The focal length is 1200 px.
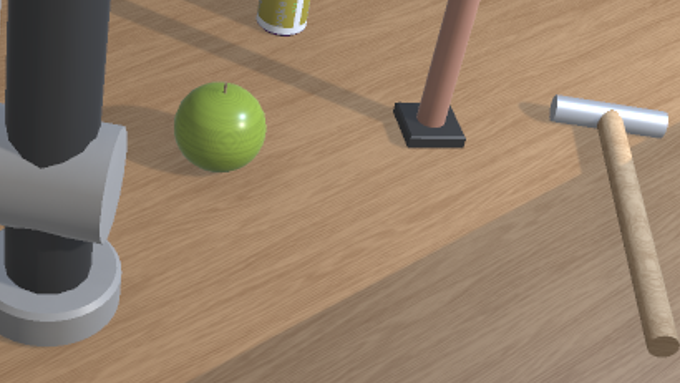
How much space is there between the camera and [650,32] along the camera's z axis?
54.80 inches

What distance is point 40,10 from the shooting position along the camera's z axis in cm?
72.9

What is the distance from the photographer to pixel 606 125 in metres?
1.190

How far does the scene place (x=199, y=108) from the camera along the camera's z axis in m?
1.019

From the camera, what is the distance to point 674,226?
3.678ft

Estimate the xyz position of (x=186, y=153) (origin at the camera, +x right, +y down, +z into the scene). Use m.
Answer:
(-0.133, -0.033, 1.036)

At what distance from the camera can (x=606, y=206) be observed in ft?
3.695

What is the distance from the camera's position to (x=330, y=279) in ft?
3.233

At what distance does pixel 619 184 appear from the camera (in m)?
1.119

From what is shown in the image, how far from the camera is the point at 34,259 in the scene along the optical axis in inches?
33.25
